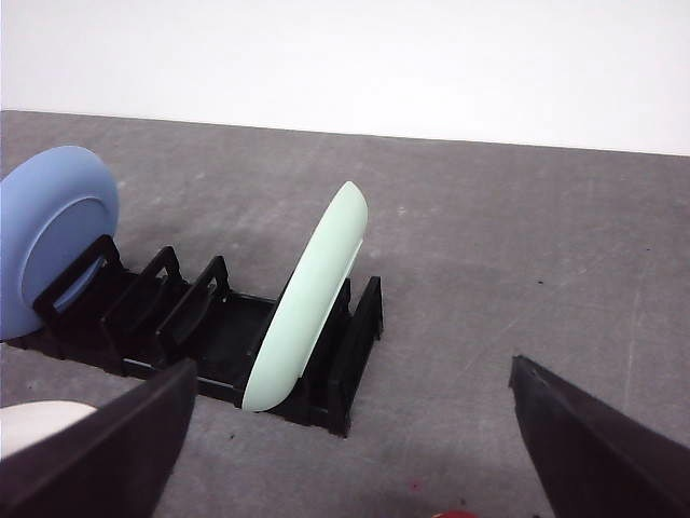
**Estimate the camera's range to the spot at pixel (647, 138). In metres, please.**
About 0.680 metres

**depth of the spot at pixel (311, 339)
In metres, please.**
About 0.330 metres

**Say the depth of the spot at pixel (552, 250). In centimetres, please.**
About 55.5 centimetres

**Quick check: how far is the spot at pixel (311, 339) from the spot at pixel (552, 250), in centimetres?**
About 34.5 centimetres

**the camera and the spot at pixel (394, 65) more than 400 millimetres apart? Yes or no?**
Yes

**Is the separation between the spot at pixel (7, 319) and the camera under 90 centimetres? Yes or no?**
Yes

